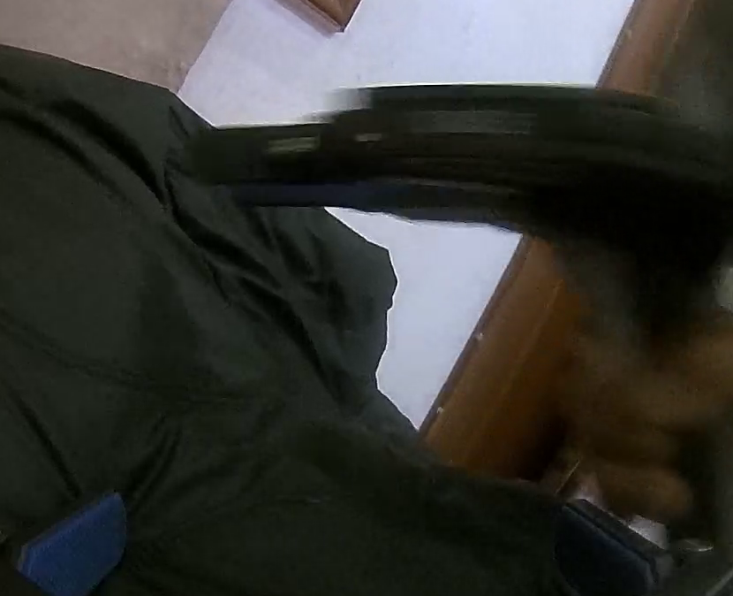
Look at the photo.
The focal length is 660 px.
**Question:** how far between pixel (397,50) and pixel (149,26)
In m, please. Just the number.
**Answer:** 0.28

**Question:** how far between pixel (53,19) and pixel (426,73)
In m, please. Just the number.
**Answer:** 0.40

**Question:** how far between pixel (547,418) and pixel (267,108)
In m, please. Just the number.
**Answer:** 0.78

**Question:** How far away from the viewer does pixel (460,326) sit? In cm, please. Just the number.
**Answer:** 88

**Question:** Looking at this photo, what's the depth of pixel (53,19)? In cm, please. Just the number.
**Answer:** 39

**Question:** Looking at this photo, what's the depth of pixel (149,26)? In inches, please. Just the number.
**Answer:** 18

